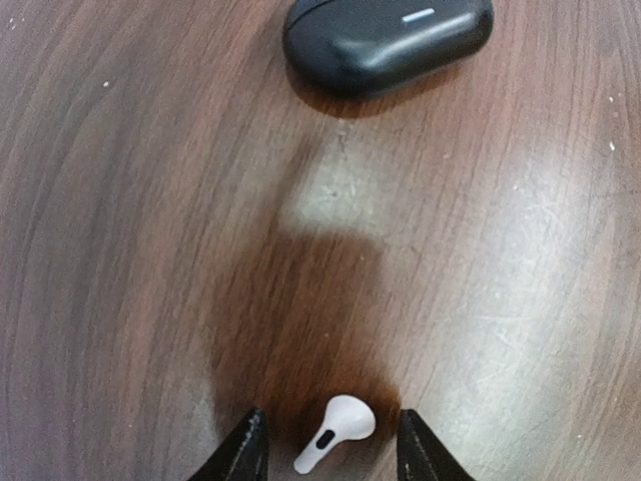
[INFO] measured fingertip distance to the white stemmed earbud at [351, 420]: 0.009 m
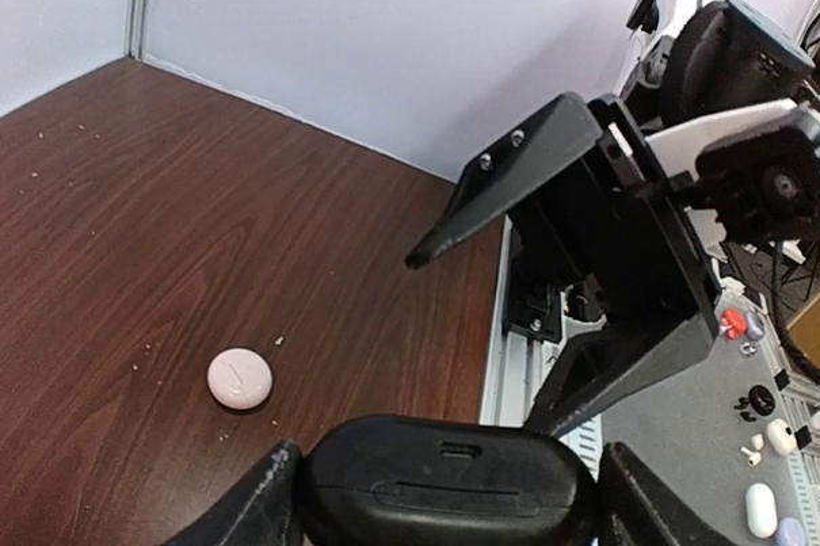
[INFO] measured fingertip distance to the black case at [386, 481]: 0.019 m
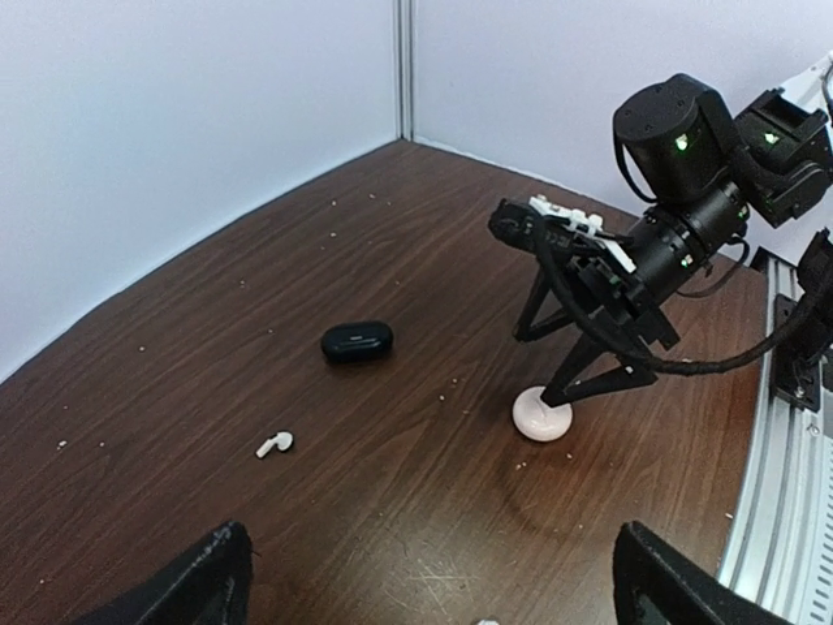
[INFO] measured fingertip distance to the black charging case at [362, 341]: 0.309 m
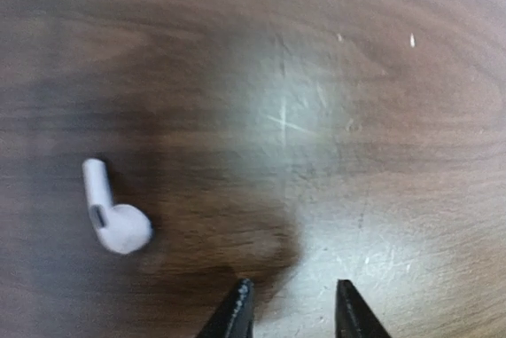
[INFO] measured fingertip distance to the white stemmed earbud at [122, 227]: 0.061 m
